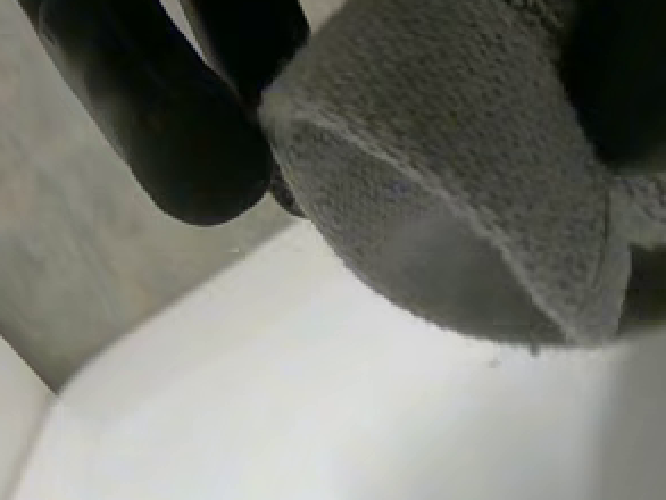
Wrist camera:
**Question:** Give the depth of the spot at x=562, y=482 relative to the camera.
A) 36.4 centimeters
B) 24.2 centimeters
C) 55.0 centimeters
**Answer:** B

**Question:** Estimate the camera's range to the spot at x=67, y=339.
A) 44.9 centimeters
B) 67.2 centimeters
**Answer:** B

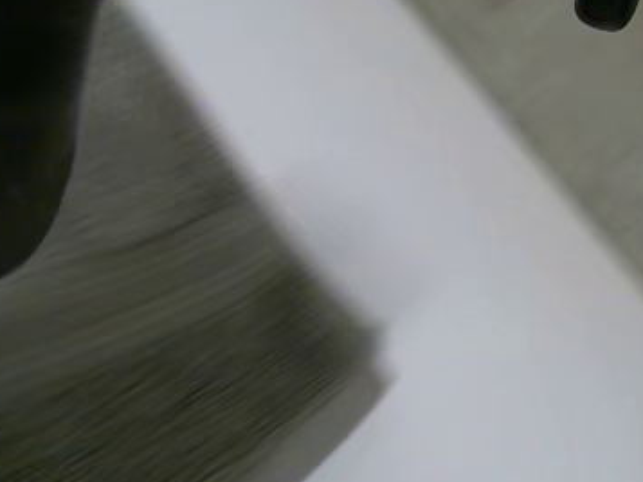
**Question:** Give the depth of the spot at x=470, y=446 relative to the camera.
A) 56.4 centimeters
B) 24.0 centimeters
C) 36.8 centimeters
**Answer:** C

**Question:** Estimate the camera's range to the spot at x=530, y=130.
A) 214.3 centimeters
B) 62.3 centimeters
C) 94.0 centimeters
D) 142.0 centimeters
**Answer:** B

